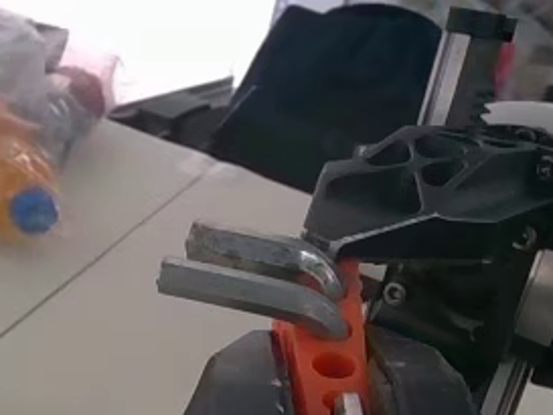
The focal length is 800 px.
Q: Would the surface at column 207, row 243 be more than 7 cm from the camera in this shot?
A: Yes.
